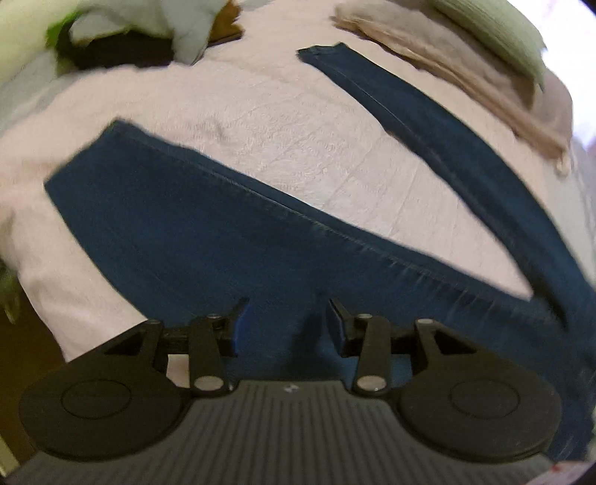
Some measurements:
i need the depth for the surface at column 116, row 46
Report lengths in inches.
13.1 inches

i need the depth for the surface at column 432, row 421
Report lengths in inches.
1.8 inches

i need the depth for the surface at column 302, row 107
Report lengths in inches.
12.1 inches

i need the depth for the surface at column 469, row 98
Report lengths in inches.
17.1 inches

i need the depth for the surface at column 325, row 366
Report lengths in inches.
6.3 inches

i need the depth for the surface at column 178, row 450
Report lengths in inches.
1.6 inches

